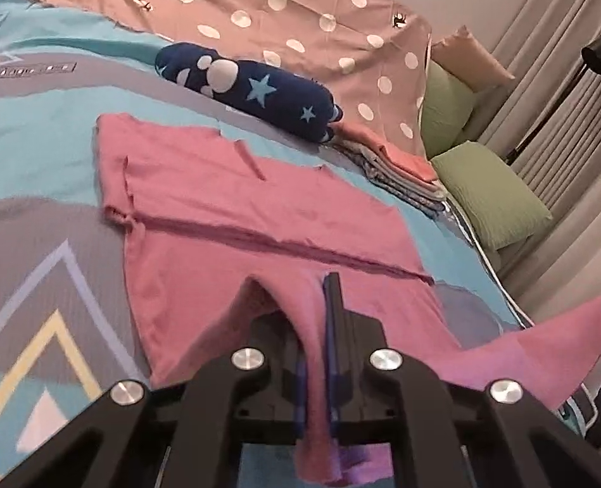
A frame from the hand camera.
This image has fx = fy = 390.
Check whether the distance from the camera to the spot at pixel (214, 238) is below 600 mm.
Yes
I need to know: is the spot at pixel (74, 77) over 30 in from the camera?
No
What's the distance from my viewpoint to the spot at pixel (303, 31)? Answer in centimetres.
It's about 114.1 cm away.
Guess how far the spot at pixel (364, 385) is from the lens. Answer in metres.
It's 0.079 m away.
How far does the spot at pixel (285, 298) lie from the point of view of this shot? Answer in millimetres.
Estimated at 99 mm.
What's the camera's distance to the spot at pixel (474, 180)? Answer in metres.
It's about 1.356 m away.
